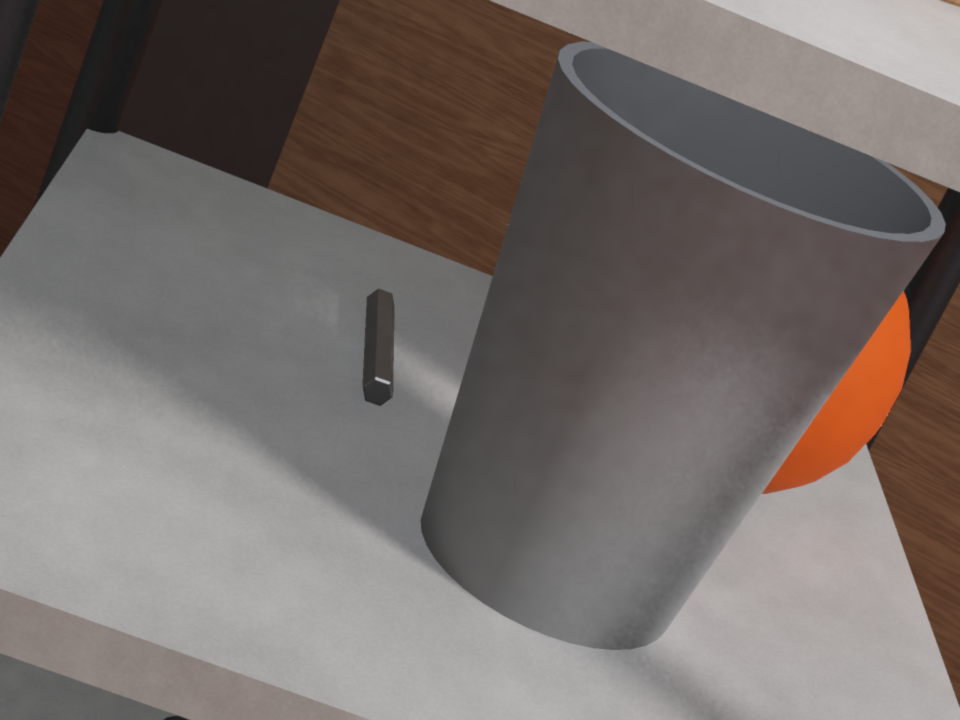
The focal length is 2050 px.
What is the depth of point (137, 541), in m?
0.385
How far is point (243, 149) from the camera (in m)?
2.691
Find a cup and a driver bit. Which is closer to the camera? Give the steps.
Cup: at (655, 343), depth ~ 38.1 cm
Driver bit: at (379, 348), depth ~ 49.2 cm
Compare the depths: 38.1 < 49.2
Closer: cup
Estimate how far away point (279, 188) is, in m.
3.227
